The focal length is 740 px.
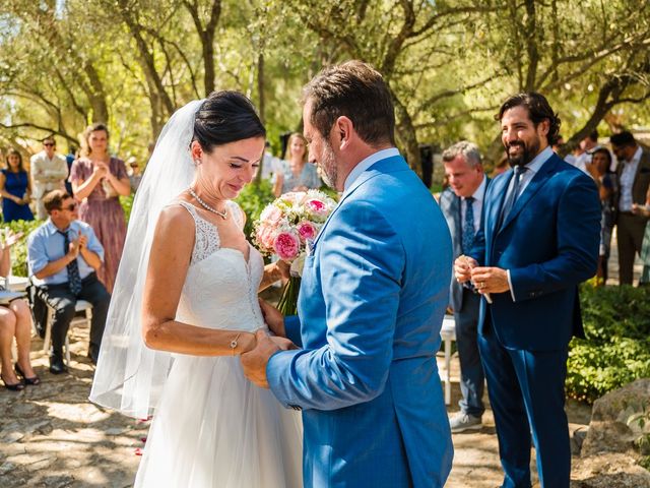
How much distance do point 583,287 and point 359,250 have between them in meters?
6.61

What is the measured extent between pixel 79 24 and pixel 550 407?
7636 mm

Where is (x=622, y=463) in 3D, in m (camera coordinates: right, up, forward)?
(1.71, -1.26, 4.27)

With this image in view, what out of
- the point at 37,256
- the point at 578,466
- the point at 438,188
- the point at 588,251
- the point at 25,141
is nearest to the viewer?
the point at 588,251

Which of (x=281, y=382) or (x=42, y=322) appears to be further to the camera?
(x=42, y=322)

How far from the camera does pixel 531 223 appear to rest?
143 inches

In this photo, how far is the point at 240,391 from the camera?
304 centimetres

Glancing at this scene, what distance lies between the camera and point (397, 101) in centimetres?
855

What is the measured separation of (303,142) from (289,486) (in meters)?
6.78

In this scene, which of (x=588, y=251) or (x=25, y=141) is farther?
(x=25, y=141)

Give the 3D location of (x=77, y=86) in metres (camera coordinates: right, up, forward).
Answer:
(-5.84, 3.70, 17.50)

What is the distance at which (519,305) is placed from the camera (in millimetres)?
3693

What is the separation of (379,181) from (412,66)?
1024 centimetres

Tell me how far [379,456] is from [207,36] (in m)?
9.32

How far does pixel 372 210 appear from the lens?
6.63 feet

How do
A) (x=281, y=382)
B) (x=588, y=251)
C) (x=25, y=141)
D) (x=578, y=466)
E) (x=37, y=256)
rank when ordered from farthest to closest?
(x=25, y=141), (x=37, y=256), (x=578, y=466), (x=588, y=251), (x=281, y=382)

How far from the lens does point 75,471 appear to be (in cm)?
487

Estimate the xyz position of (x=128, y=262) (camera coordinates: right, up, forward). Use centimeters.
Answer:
(-87, -8, 327)

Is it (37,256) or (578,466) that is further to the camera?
(37,256)

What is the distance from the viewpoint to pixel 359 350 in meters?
1.94

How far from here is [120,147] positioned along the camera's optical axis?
22.3 meters

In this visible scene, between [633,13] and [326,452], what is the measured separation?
22.2 ft

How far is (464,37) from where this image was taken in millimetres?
9617
